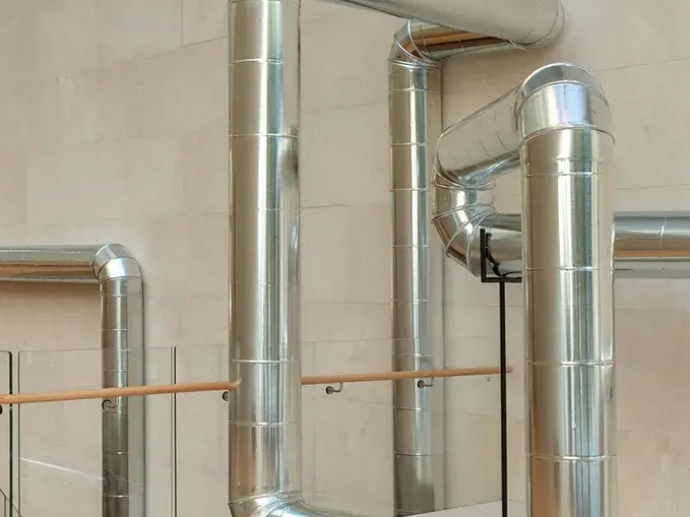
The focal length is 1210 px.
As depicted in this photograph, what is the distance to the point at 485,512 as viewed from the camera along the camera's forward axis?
5502 mm

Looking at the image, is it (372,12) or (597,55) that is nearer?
(597,55)

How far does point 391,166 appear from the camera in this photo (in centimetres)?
606

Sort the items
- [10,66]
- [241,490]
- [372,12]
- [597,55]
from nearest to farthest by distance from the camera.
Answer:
1. [241,490]
2. [597,55]
3. [372,12]
4. [10,66]

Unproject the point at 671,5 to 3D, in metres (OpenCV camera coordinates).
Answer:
(1.37, -1.06, 5.06)

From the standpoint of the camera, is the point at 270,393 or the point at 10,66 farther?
the point at 10,66

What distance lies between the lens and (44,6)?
890 cm

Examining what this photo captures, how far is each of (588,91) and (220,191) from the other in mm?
4049

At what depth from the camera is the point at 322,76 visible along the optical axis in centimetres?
676

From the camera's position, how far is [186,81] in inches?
299

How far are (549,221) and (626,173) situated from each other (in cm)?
187

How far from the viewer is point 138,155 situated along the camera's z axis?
798 cm

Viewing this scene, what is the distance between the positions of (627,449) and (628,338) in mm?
484

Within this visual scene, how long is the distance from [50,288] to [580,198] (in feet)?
19.7

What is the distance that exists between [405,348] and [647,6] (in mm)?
1938

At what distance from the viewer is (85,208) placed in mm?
8451

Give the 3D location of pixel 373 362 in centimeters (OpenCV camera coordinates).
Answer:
(13, 48, 560)

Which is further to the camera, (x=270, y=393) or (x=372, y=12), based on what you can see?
(x=372, y=12)

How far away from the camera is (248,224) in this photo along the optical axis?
462 cm

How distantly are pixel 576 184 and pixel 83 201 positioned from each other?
5.57 m

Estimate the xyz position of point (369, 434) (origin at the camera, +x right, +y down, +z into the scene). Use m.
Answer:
(0.11, 0.82, 5.61)

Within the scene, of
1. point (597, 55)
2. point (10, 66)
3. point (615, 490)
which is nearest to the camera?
point (615, 490)

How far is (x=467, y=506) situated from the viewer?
224 inches
